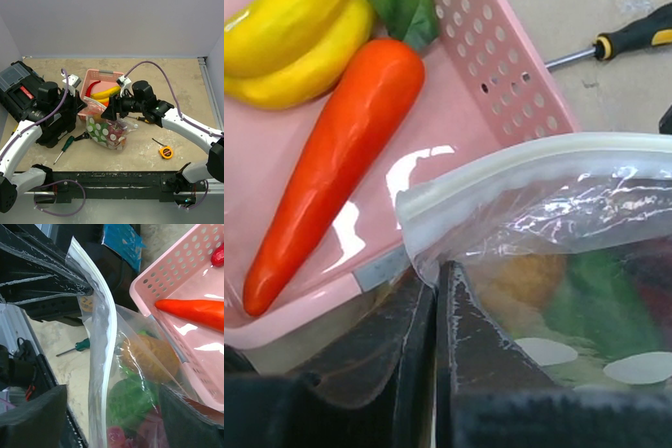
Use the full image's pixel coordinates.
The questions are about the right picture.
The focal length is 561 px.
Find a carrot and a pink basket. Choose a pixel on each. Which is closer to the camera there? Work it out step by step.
Carrot: at (331, 155), depth ≈ 31.2 cm
Pink basket: at (500, 91), depth ≈ 35.2 cm
Compare the depths: 31.2 < 35.2
Answer: carrot
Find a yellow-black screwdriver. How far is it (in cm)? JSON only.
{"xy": [644, 31], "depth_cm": 41.5}
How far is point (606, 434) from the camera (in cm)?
3.1
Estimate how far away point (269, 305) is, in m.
0.30
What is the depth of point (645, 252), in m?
0.16
